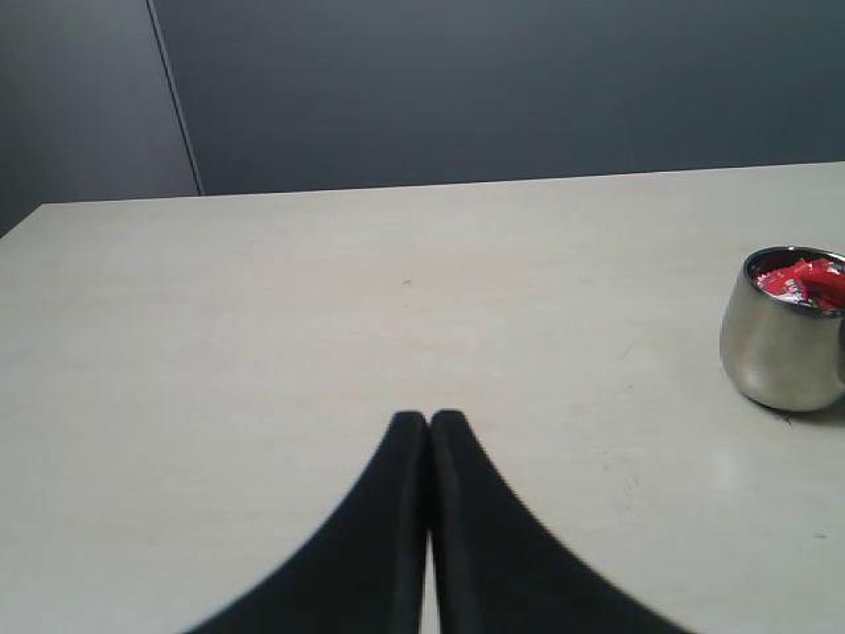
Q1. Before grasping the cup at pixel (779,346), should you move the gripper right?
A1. yes

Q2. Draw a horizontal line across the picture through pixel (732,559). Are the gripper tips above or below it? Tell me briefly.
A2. The gripper tips appear above pixel (732,559) in the picture.

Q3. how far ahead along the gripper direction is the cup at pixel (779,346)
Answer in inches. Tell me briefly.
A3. Estimated 9.3 in.

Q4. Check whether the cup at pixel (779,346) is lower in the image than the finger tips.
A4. No.

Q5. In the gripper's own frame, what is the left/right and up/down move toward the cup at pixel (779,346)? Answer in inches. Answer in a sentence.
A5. Go 7.9 in to the right and 3.5 in down.

